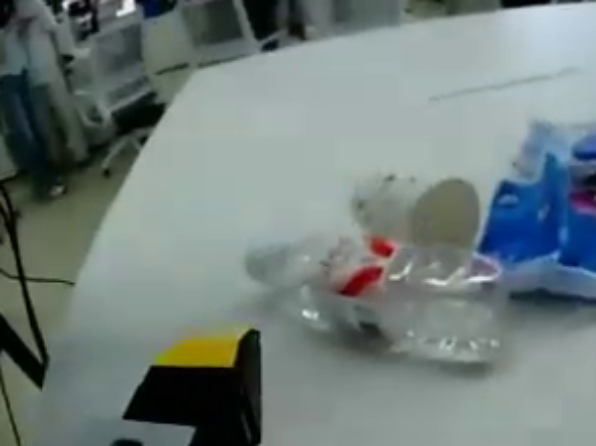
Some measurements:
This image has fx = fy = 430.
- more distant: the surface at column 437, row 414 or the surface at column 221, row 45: surface at column 221, row 45
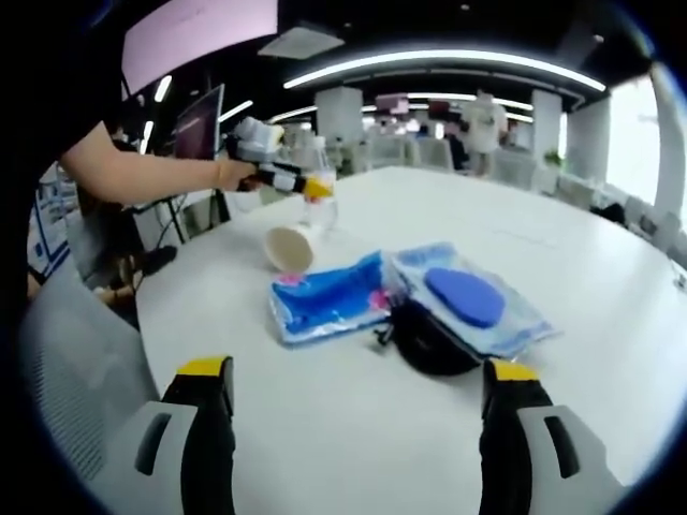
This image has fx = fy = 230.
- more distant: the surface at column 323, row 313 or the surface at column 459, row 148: surface at column 459, row 148
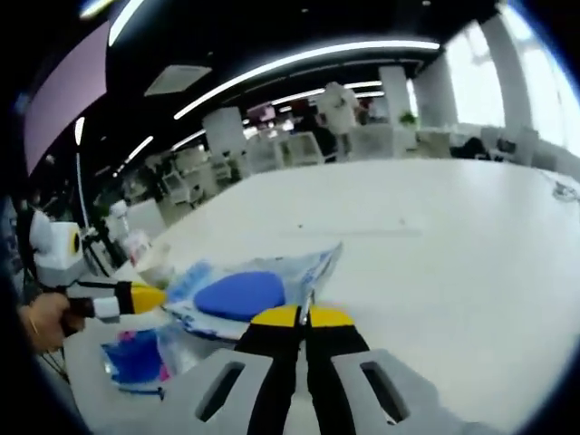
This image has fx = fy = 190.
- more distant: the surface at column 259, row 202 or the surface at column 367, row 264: surface at column 259, row 202
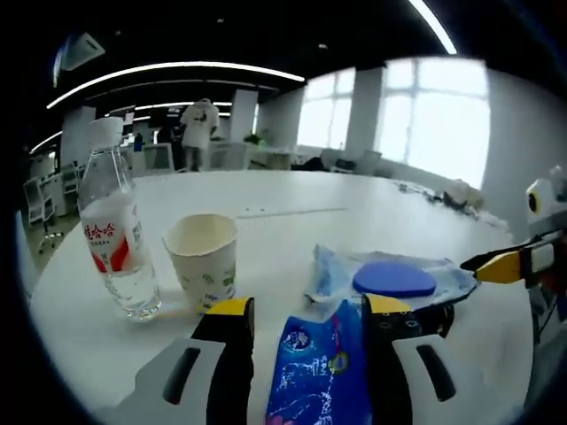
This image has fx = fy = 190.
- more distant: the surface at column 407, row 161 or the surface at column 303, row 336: surface at column 407, row 161
